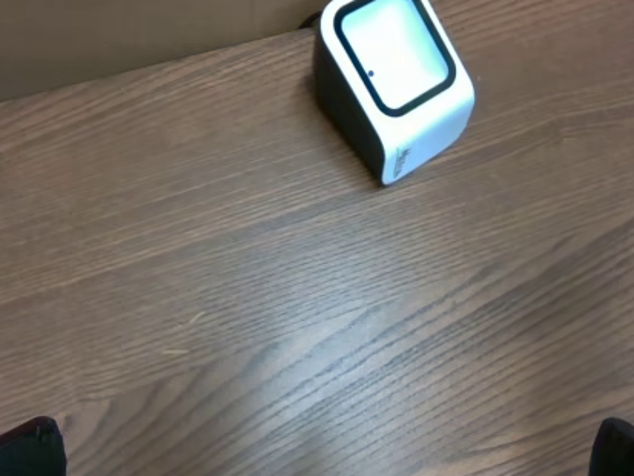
**How far to the left or right of where the gripper is pointing is the white barcode scanner seen at column 395, row 86 (mm)?**
53 mm to the right.

**How far is the white barcode scanner seen at column 395, row 86 in front of your fingers, counting only the gripper's forward direction (mm)?**
~303 mm.

